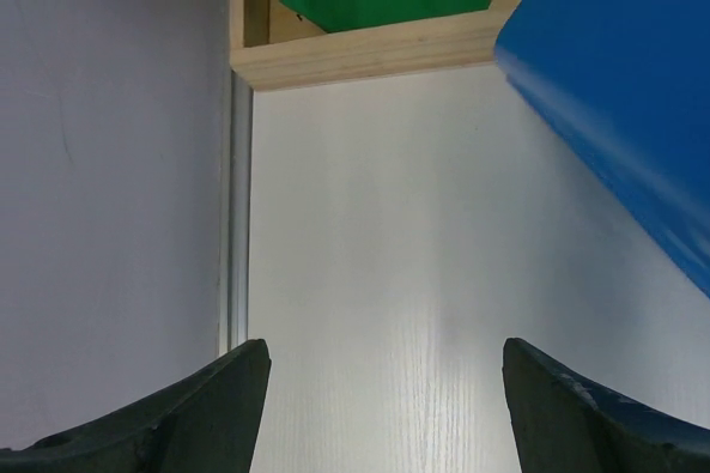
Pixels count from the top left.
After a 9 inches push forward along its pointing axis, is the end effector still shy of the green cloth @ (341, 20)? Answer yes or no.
yes
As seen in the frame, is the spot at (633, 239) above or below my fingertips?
above
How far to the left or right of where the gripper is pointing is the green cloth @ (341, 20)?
3.7 centimeters to the left
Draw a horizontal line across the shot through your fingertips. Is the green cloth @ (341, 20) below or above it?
above
